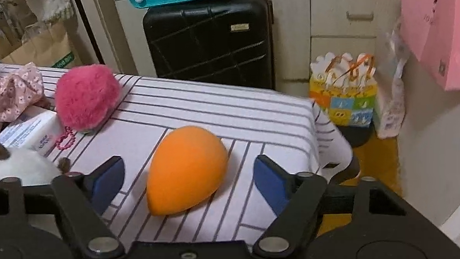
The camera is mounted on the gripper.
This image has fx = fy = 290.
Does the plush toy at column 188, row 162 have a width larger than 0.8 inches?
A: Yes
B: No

A

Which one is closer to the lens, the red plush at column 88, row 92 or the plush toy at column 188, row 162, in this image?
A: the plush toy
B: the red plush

A

